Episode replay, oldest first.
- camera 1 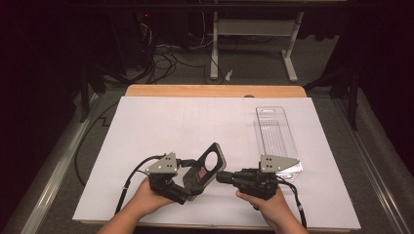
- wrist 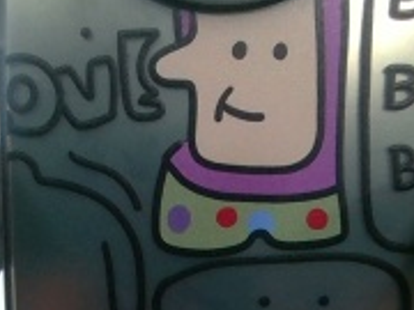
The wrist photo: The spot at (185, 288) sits 8.4 cm from the camera.
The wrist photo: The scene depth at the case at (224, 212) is 8.6 cm.
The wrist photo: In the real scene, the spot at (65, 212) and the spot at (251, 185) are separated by 3.2 cm, point to point.
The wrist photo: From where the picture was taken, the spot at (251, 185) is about 8.6 cm away.
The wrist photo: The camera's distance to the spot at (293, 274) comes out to 8.6 cm.
